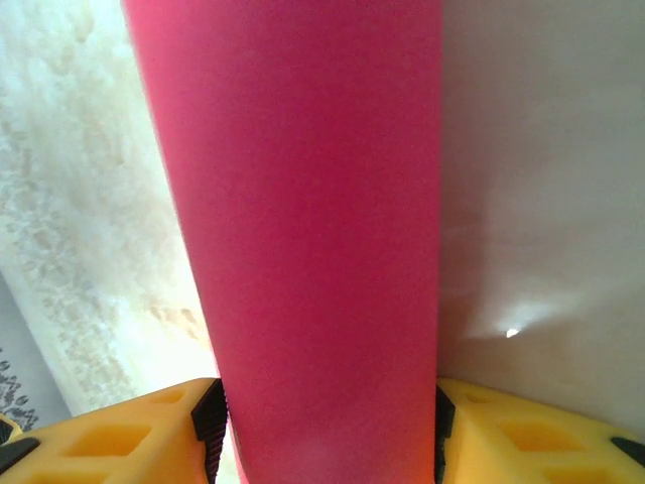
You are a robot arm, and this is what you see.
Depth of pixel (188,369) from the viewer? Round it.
8 inches

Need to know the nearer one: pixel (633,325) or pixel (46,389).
pixel (633,325)

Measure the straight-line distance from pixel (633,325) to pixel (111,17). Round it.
6 inches

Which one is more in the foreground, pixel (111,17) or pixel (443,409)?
pixel (443,409)

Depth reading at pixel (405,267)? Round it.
3 inches

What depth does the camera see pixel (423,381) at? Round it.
3 inches

